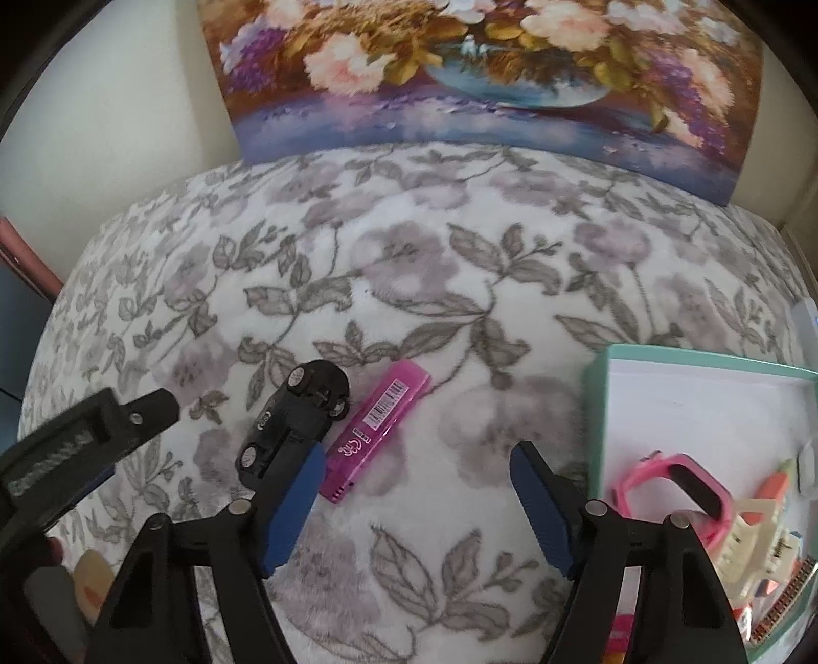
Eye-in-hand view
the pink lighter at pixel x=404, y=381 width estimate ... 1.9 cm
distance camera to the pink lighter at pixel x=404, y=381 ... 15.3 cm
